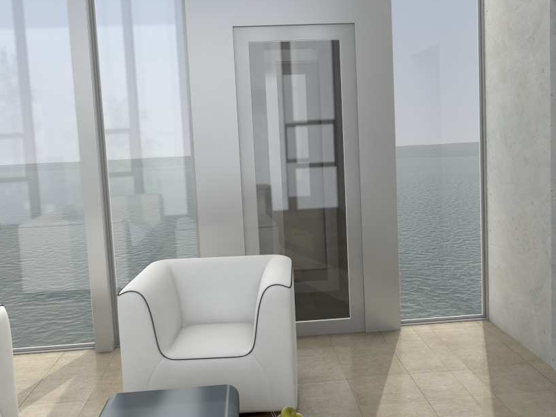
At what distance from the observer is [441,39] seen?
4.10 meters

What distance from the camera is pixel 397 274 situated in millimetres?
4161

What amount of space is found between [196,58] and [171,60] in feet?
0.68

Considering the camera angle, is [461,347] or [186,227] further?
[186,227]

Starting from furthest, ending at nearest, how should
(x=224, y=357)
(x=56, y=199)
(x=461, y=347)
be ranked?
(x=56, y=199)
(x=461, y=347)
(x=224, y=357)

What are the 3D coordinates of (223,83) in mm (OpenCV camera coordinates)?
(-356, -815, 3944)

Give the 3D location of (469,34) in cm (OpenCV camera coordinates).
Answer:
(132, -120, 411)

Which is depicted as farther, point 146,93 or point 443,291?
point 443,291

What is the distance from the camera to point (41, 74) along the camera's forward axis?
3983 mm

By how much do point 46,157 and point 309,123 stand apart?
175 cm

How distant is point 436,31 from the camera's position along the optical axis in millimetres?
4092

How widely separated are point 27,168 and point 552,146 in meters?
3.26

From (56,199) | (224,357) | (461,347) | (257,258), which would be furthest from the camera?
(56,199)

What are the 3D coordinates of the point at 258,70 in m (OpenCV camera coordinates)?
(-0.13, -0.91, 3.98)

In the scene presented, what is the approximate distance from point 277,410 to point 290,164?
5.63 ft

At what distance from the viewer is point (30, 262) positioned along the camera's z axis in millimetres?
4122

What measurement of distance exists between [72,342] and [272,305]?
6.58 feet

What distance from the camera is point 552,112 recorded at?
3.26 metres

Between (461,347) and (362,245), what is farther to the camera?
(362,245)

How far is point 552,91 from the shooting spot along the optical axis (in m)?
3.25

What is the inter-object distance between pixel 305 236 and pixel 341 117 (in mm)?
839

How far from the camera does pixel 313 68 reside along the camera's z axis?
3995 mm

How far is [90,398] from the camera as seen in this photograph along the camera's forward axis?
3.38 m
